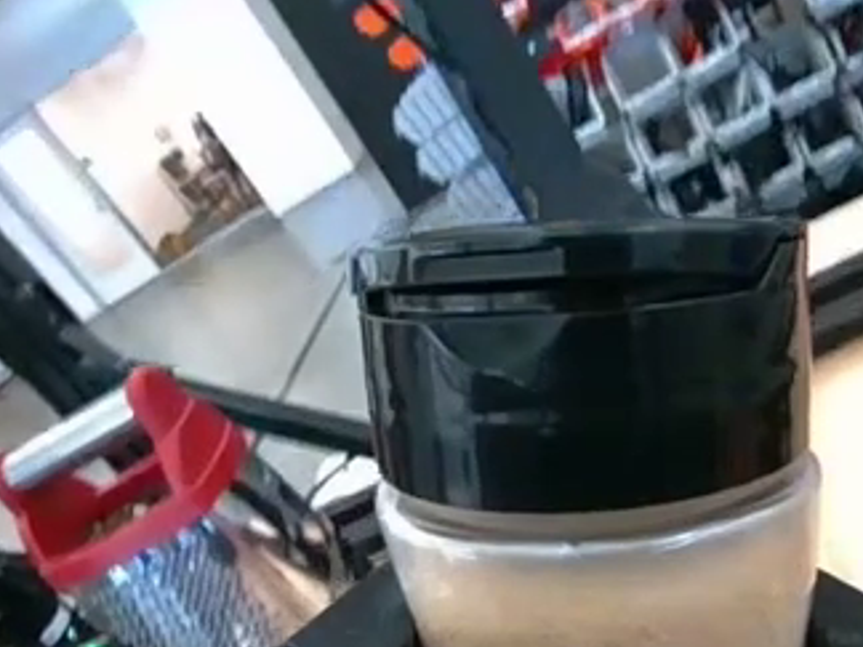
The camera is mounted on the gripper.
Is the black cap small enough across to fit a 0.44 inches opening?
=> No
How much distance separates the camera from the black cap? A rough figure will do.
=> Roughly 3 inches
